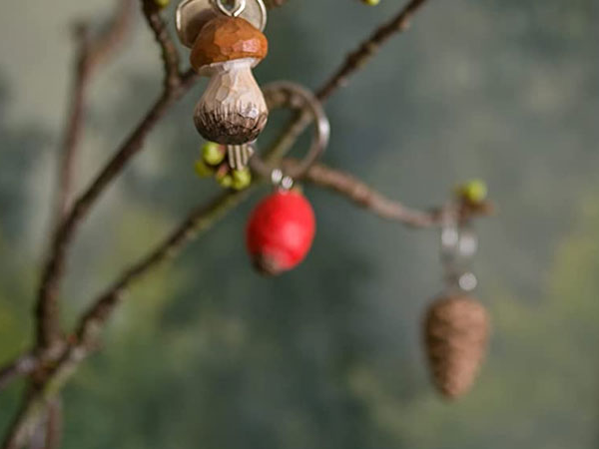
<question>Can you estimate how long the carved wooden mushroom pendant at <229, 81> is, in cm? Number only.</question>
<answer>3.3</answer>
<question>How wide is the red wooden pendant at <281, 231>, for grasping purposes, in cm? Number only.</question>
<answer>2.2</answer>
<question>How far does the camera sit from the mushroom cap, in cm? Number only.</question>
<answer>44.7</answer>
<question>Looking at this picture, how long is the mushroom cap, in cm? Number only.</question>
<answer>1.9</answer>
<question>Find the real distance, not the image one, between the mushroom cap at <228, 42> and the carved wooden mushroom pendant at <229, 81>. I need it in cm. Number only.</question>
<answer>1.0</answer>
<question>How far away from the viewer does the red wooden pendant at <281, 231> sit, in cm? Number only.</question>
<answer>57.3</answer>
